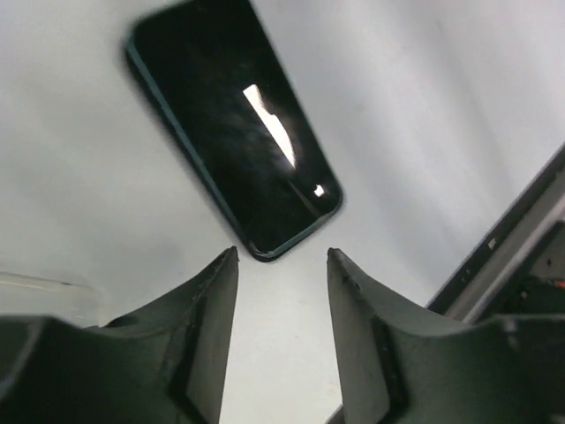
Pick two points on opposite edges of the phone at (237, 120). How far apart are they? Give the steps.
Real span: about 7.7 cm
Edges: (184, 154), (291, 87)
Apparent span = sqrt((291 - 184)^2 + (154 - 87)^2) = 126 px
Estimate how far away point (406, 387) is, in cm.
6.1
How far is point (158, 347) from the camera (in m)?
0.061
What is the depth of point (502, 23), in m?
0.301
